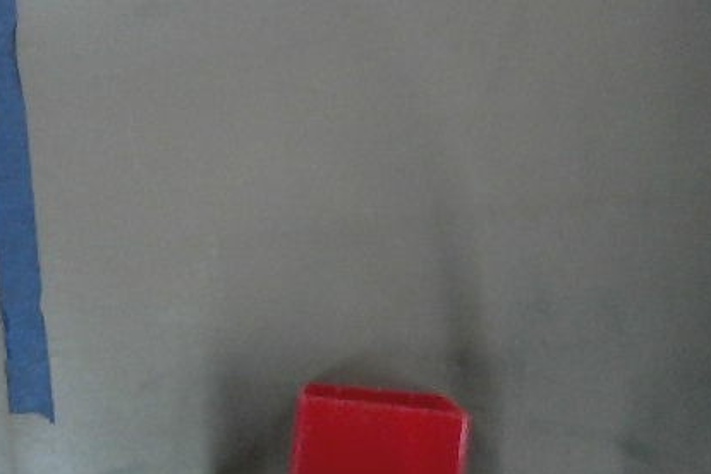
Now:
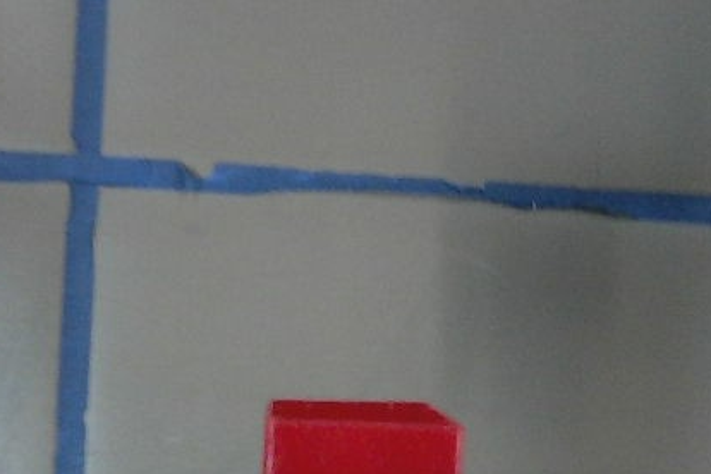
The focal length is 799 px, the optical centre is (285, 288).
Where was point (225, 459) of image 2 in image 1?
[250, 335]
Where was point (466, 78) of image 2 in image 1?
out of view
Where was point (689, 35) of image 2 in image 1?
out of view
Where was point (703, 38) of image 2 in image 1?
out of view
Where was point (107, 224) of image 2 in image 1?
[30, 27]
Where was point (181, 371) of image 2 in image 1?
[165, 217]
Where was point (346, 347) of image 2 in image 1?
[401, 141]
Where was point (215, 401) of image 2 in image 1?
[221, 252]
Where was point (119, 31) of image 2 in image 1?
out of view
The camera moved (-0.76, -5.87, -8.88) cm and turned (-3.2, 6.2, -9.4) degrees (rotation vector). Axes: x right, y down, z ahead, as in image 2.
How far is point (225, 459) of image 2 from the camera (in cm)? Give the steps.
Match in image 1: (250, 335)
Lens distortion: small
Without the rotation = (250, 335) rotated by (3.2, -6.2, 9.4) degrees = (159, 277)
Disparity in y = 277 - 459 = -182 px
Pixels from centre = 277 - 288 = -11 px
Depth = (focal length * move down - pixels from centre * move ahead) / disparity = (799 * (-5.87) - (-11) * (-8.88)) / (-182) = (-4690.13 - 97.68) / (-182) = -4787.81 / (-182) = 26.3 cm
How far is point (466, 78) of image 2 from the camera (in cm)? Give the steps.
Match in image 1: out of view, so can't triangulate
Depth ~ 26.4 cm
